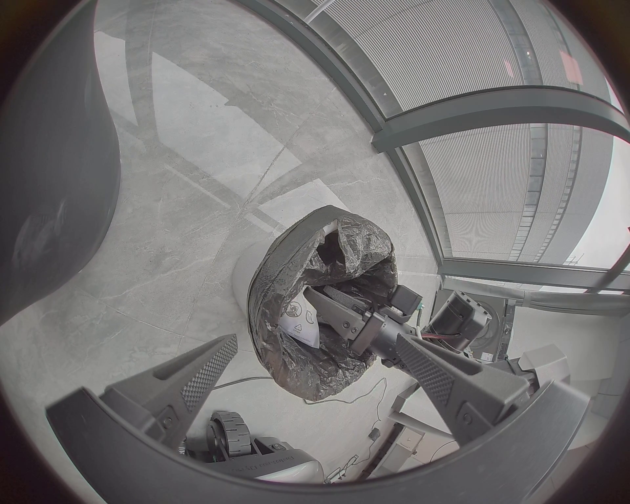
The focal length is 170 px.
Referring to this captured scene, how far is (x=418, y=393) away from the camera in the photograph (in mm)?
1283

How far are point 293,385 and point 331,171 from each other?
520mm

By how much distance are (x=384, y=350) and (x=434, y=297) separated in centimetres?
179.2

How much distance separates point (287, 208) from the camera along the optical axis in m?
0.40

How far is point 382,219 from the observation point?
69.4 centimetres

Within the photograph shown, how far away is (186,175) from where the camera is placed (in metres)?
0.25

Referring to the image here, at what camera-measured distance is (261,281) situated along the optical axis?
5.31 inches

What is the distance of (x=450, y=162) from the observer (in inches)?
25.31

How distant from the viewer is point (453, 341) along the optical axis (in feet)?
0.47

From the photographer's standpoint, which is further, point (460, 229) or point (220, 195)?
point (460, 229)

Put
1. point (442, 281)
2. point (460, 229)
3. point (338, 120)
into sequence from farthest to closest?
point (442, 281)
point (460, 229)
point (338, 120)

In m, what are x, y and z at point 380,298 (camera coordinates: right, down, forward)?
(0.109, 0.075, 0.269)

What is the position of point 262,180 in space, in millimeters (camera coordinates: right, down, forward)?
(-119, -161, 354)

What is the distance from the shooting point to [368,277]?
10.76 inches

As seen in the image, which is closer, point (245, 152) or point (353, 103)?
point (245, 152)

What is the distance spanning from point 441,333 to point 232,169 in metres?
0.44

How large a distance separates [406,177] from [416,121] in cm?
33.4

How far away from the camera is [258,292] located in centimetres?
13.1

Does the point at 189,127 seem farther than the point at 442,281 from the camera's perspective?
No

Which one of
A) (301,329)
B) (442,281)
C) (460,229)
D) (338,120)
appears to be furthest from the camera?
(442,281)

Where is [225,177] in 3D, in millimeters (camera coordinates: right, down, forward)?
(-180, -153, 302)

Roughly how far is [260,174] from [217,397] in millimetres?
534

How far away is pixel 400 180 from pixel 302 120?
0.65 metres
